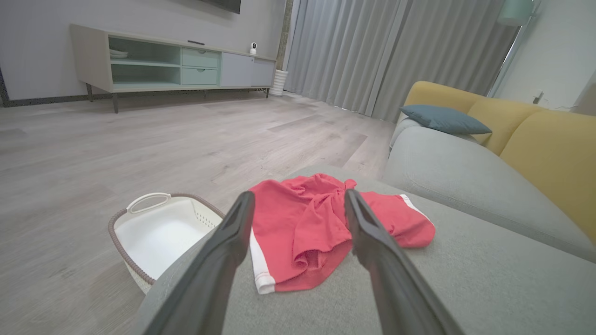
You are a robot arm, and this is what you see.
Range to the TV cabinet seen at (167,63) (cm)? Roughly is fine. The depth is 177 cm.
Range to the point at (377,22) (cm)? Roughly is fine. The depth is 323 cm.
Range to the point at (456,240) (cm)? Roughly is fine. The depth is 36 cm.
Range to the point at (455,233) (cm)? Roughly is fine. The depth is 38 cm.
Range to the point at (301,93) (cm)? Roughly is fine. The depth is 403 cm.
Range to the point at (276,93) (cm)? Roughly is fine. The depth is 340 cm.
